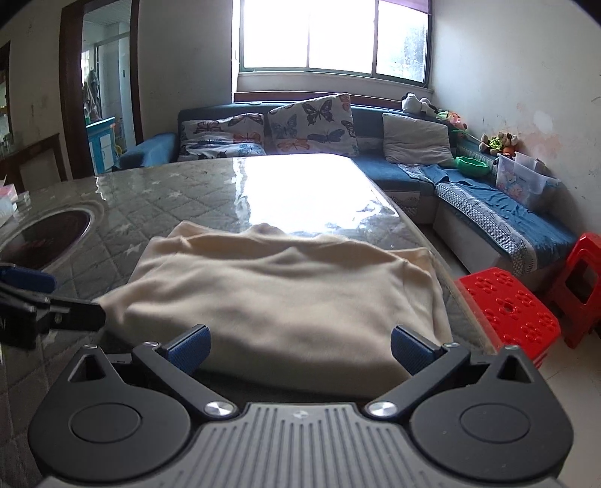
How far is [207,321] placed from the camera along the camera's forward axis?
18.4 centimetres

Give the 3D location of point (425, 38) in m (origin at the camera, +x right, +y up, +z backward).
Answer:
(1.371, 2.470, -2.128)

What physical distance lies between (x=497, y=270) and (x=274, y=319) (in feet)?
2.23

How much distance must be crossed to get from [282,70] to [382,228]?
2.73 m

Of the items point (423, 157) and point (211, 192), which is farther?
point (423, 157)

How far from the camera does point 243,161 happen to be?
583mm

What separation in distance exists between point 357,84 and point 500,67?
56.72 inches

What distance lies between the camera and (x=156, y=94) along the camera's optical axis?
1.72 meters

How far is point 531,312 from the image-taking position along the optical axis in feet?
1.56

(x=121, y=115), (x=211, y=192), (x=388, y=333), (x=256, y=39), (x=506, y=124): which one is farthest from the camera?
(x=121, y=115)

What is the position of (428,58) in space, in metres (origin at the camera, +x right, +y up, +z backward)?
(1.401, 2.240, -2.252)

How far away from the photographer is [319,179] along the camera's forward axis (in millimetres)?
484

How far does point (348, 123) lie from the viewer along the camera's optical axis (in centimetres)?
183.7

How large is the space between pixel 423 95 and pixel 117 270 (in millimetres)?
3223

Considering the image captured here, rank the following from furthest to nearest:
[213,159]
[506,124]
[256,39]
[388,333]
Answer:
[256,39], [506,124], [213,159], [388,333]

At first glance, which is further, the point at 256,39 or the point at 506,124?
the point at 256,39

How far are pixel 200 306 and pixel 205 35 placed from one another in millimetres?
2294

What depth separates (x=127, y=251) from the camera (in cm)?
29.2

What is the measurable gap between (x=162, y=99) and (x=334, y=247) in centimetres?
226.8

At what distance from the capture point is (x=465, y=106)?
1971mm

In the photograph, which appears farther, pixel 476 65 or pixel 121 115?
pixel 121 115

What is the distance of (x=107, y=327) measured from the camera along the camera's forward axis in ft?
0.59

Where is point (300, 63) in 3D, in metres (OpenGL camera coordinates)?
(-0.009, 2.002, -2.329)
